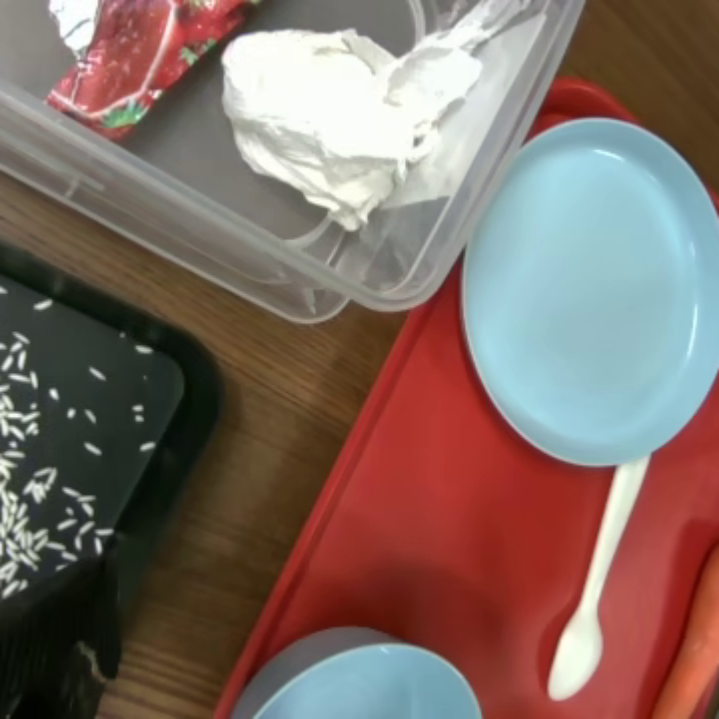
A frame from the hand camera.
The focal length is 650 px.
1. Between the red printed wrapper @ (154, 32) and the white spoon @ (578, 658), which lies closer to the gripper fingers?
the red printed wrapper
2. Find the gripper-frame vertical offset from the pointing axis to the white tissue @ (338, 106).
up: 2.0 inches
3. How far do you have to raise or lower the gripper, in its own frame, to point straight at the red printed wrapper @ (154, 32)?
up: 3.0 inches
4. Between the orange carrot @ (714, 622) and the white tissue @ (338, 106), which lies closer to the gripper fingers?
the white tissue
